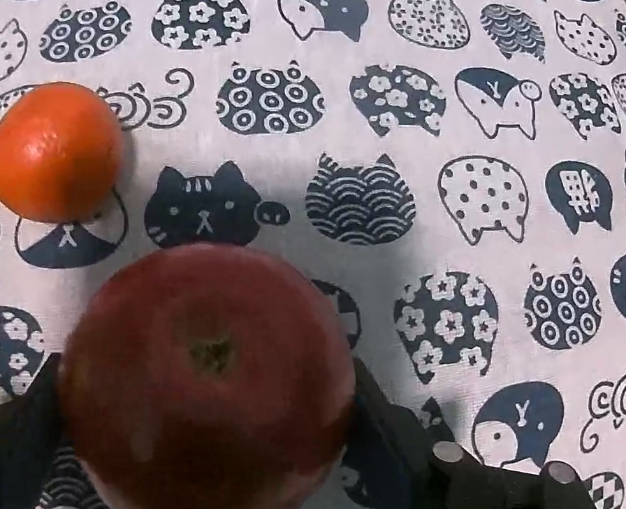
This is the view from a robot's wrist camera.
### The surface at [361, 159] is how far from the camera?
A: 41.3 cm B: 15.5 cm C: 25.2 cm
B

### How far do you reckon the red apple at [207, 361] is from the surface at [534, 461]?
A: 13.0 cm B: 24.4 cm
A

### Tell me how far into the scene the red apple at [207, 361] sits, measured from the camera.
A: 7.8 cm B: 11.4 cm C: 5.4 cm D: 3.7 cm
A

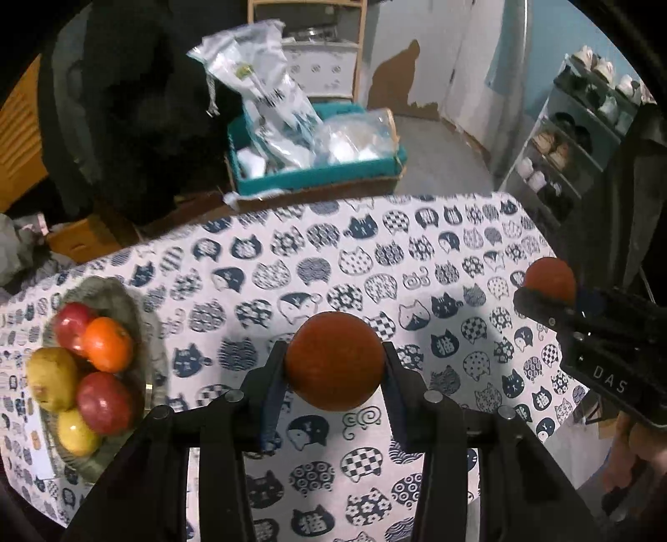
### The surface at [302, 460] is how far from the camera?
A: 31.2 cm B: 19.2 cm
B

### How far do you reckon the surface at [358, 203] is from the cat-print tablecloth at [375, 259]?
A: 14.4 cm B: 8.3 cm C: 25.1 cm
B

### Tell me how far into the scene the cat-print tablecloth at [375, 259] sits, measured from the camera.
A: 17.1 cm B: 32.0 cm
B

